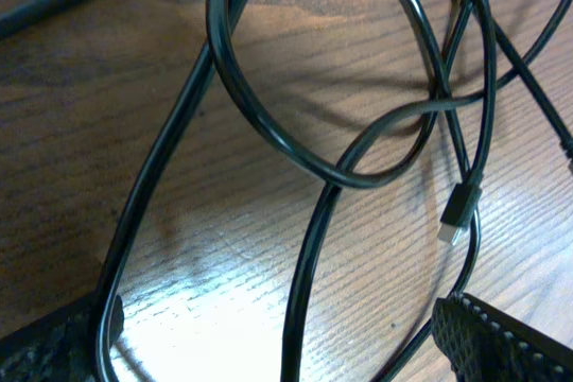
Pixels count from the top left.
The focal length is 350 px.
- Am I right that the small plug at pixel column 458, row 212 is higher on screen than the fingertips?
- yes
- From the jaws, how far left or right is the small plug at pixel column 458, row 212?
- 7.7 cm to the right
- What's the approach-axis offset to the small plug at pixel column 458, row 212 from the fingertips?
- 5.8 cm
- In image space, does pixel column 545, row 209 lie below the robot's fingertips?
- no
